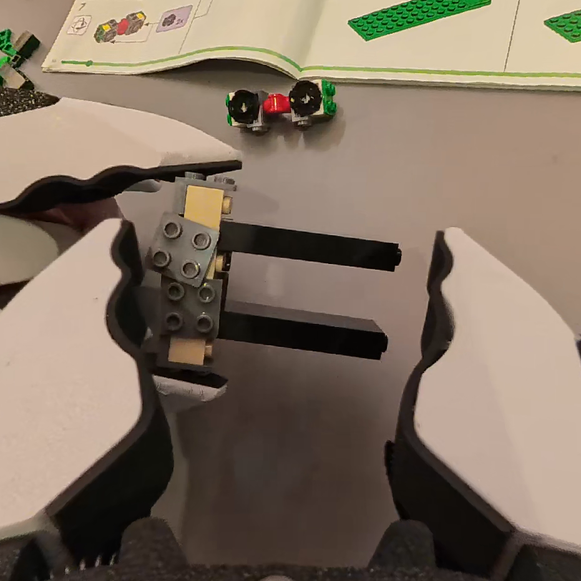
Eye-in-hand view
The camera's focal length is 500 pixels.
Depth of the point at 260,264 from the viewer (cm)? Reply in plain English.
The camera is separated from the point at 260,264 by 24.1 cm.

quick check: the point at 212,452 or the point at 171,186 closer to cam? Reply in plain English.
Looking at the point at 212,452 and the point at 171,186, what sits nearer the lens is the point at 212,452.

Camera-to-point at 412,314 range (cm)? Reply in plain English.
Along the camera's viewing axis, the point at 412,314 is 21.2 cm out.

At what distance from the camera does the point at 477,166 appear (cm)? Reply in plain English.
The camera's distance to the point at 477,166 comes out to 22.1 cm.

Is the camera more than 3.3 cm away from the point at 92,520?
Yes

How far does the point at 260,264 sit from the point at 477,166 (cm)? Reply in plain English.
The straight-line distance between the point at 477,166 and the point at 260,264 is 10.8 cm.

Compute the norm of the vector from the point at 171,186 to the point at 265,114. [cm] Reply in plain English.
The distance of the point at 171,186 from the point at 265,114 is about 6.5 cm.

How far is the point at 265,114 from where the picture was taken (cm)? Reply in plain English.
From the lens, the point at 265,114 is about 25.4 cm away.

